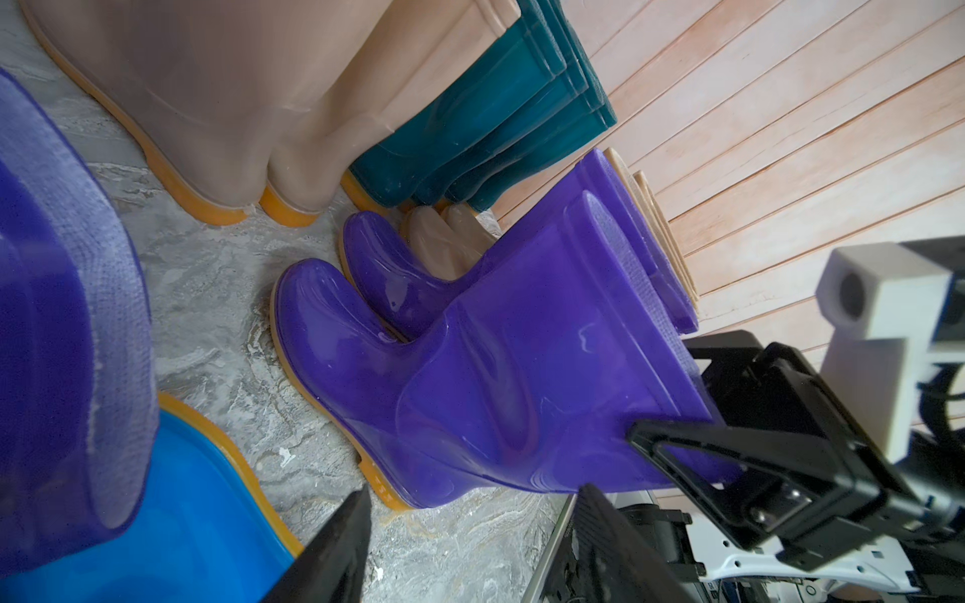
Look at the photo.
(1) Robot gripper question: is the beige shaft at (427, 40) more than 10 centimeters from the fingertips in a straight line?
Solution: Yep.
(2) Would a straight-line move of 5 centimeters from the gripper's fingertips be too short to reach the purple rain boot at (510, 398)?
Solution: Yep.
